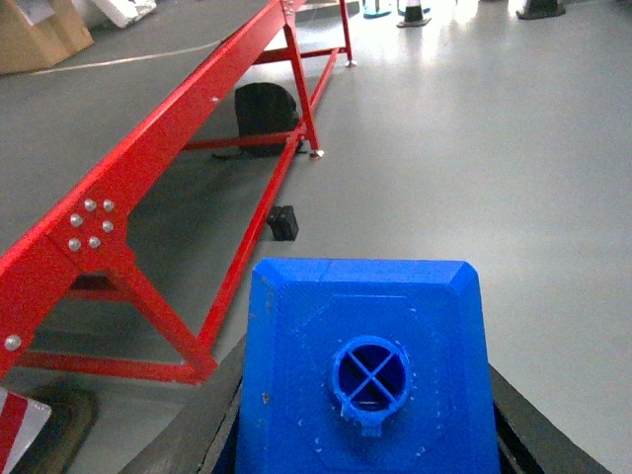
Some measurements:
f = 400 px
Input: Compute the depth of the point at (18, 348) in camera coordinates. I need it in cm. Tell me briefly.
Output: From the viewpoint of this photo, the point at (18, 348) is 55 cm away.
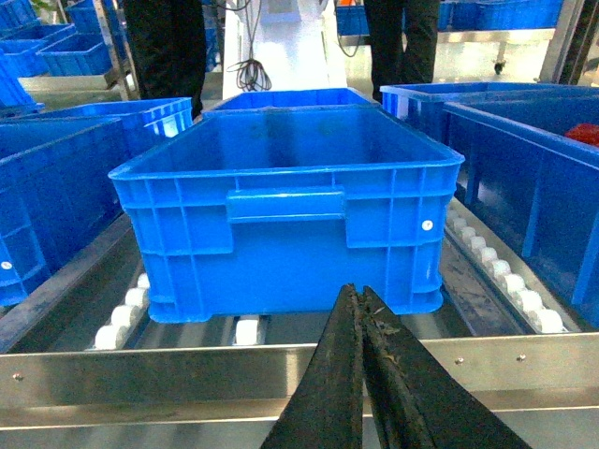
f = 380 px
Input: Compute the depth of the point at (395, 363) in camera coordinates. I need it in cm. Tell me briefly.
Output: From the viewpoint of this photo, the point at (395, 363) is 7 cm away.
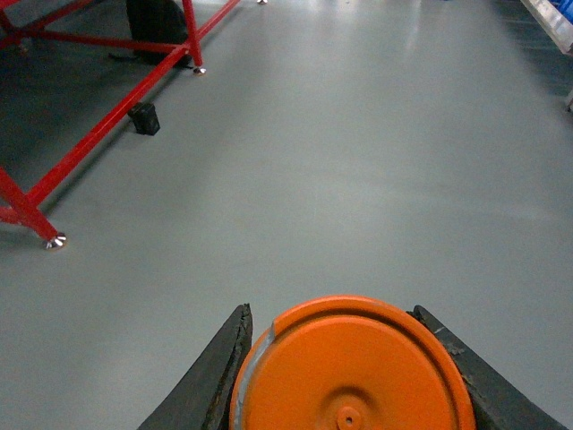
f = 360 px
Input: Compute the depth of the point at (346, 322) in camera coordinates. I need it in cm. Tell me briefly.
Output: From the viewpoint of this photo, the point at (346, 322) is 7 cm away.
